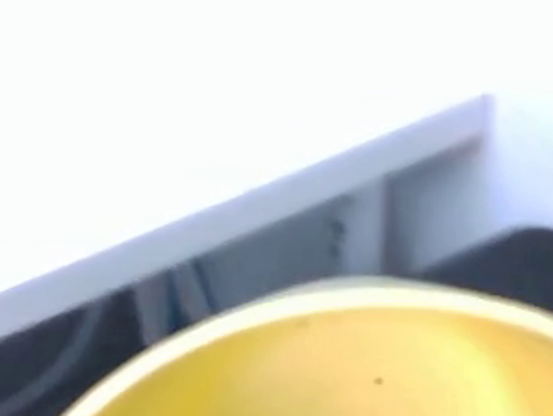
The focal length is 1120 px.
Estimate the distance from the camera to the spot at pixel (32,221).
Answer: 58.9 cm.
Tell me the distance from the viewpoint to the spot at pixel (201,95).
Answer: 65.9 cm.
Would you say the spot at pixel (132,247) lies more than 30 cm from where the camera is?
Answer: Yes.
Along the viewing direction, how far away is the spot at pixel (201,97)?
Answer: 65.8 cm.
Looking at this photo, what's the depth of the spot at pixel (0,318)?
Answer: 56.0 cm.
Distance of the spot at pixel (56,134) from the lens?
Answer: 64.0 cm.
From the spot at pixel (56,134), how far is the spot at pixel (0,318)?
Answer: 12.7 cm.
